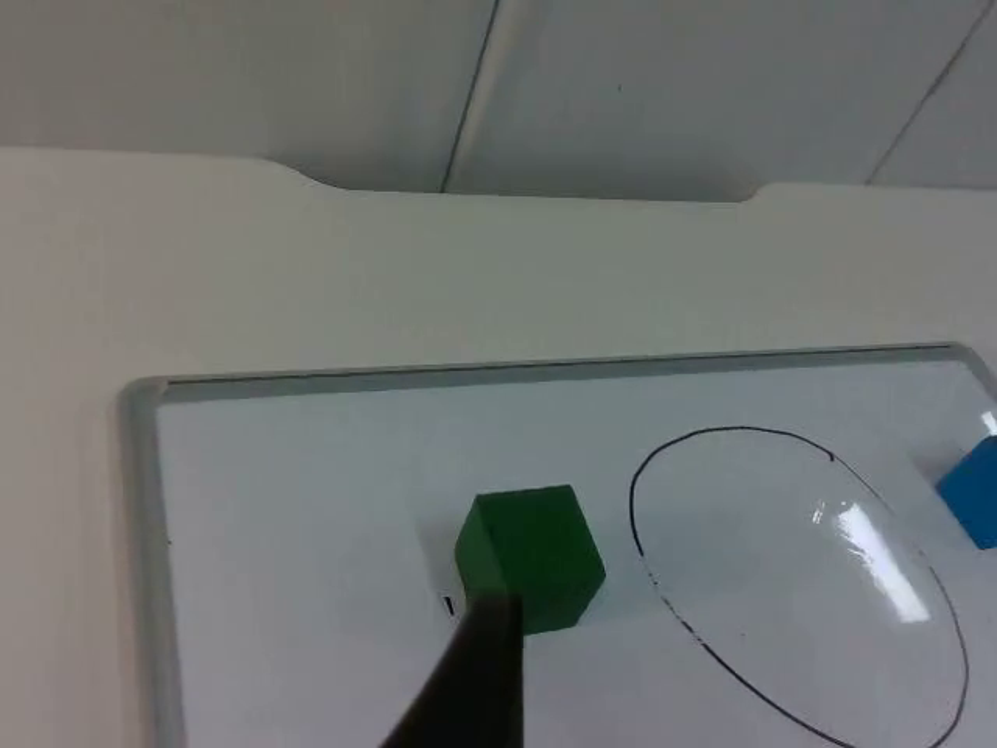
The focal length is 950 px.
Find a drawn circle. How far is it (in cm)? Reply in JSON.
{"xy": [728, 460], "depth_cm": 56.9}
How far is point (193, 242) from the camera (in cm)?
56.8
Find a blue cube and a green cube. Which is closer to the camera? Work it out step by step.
Blue cube: at (968, 490), depth ≈ 58.6 cm
Green cube: at (524, 544), depth ≈ 42.0 cm
Compare the depths: 42.0 < 58.6
Answer: green cube
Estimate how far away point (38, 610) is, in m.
0.396
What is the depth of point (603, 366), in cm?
59.3
